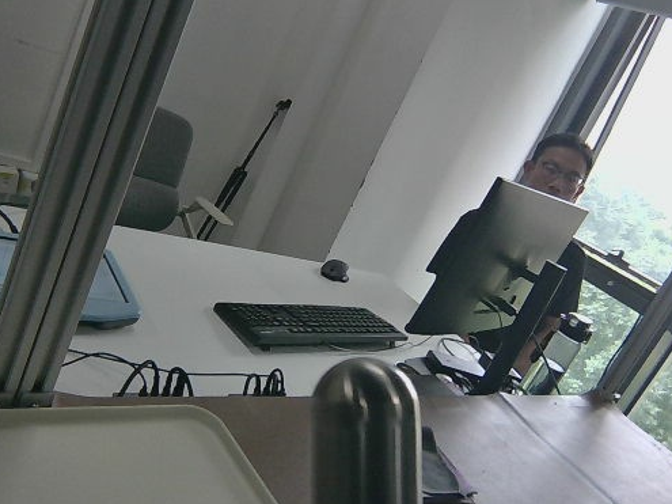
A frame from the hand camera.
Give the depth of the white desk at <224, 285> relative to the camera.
4.3 feet.

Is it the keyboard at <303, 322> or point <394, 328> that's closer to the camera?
The keyboard at <303, 322>.

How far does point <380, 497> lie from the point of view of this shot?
0.4 feet.

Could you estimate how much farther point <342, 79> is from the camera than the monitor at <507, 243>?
4.5 feet.

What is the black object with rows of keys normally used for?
Typing on a computer

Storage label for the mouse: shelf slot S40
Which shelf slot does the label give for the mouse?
Slot S40

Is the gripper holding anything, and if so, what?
Nothing that can be seen

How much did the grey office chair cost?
Can't tell from the photo

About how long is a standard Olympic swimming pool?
A standard Olympic swimming pool is 50 metres long.

